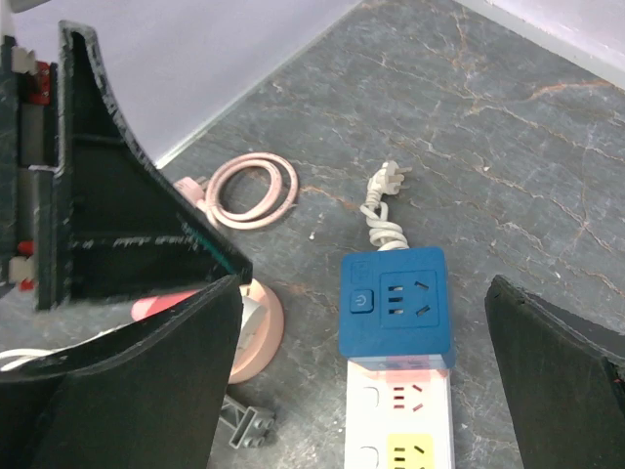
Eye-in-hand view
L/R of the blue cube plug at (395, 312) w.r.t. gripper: Right
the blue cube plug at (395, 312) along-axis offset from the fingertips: 0.029 m
